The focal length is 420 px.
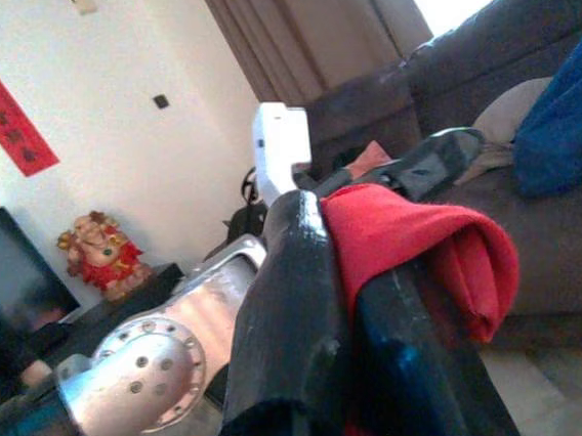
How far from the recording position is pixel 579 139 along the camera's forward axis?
0.879 metres

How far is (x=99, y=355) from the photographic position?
233 mm

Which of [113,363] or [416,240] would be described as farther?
[113,363]

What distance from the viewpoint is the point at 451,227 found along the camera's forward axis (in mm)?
64

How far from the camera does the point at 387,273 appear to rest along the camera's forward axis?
0.061 m

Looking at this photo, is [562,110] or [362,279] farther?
[562,110]

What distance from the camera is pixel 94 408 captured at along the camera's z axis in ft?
0.720

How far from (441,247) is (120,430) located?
22.6 centimetres

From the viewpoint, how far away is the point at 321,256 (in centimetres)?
6.3

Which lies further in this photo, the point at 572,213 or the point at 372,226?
the point at 572,213

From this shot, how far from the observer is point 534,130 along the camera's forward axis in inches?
36.68

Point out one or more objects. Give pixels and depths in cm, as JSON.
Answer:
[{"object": "cloth", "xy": [409, 232], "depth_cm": 6.4}]

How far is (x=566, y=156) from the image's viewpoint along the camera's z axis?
2.935 ft

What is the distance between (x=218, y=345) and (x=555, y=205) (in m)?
0.941

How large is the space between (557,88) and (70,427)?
1.103m

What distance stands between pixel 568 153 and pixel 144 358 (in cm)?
98.4

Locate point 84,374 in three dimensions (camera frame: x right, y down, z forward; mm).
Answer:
(-115, 87, 227)

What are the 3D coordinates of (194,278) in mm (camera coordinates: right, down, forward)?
(-62, 38, 260)
